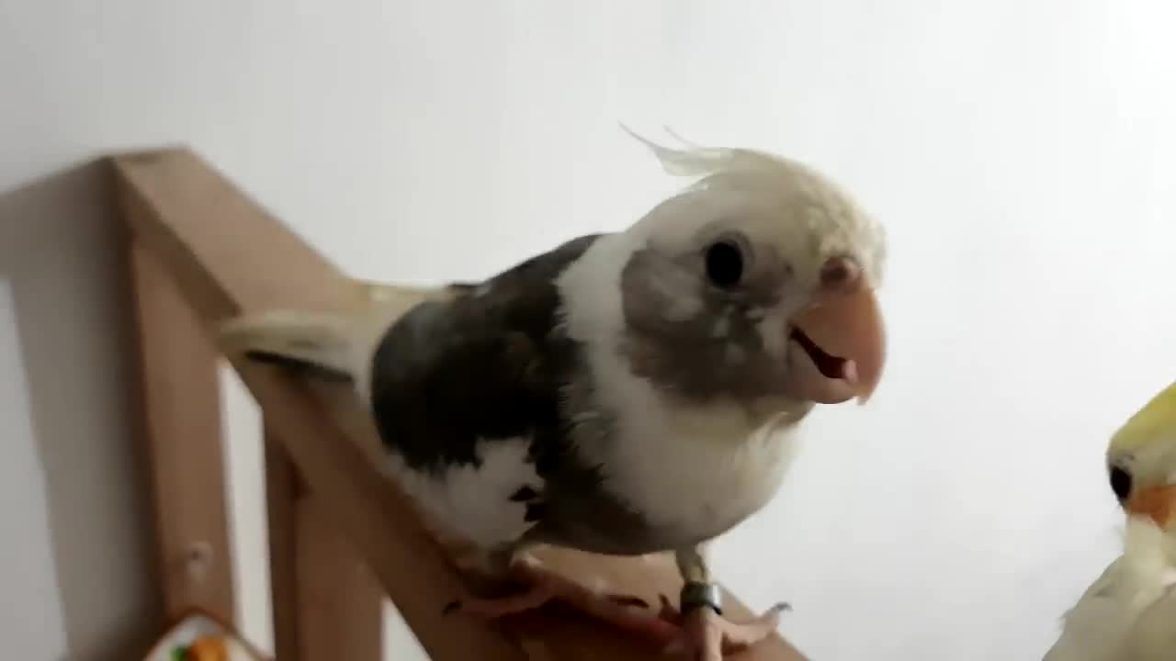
Looking at this photo, what's the depth of the cockatiel at pixel [617, 383] in m?
=> Around 0.298 m.
